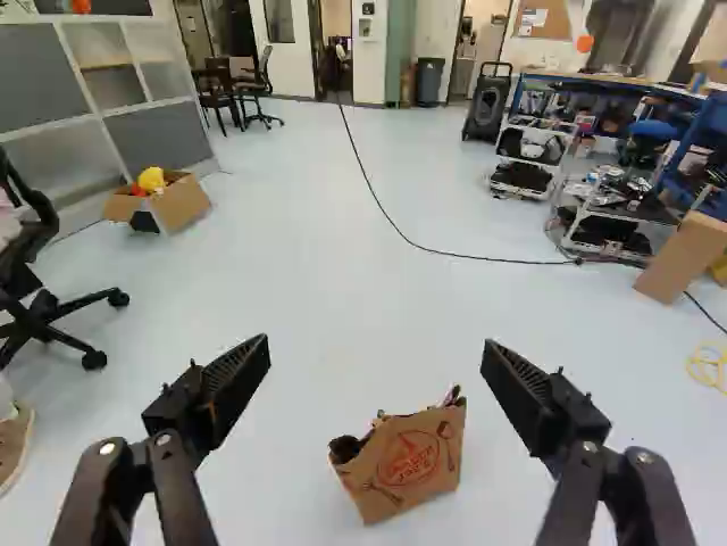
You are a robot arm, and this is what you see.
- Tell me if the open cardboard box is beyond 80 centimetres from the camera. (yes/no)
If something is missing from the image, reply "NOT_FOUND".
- Yes
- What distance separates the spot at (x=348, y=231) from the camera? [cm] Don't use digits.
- Two hundred two centimetres
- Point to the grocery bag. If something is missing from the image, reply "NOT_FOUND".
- (x=409, y=464)
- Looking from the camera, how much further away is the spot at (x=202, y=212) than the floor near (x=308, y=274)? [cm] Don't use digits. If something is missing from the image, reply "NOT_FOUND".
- Forty-eight centimetres
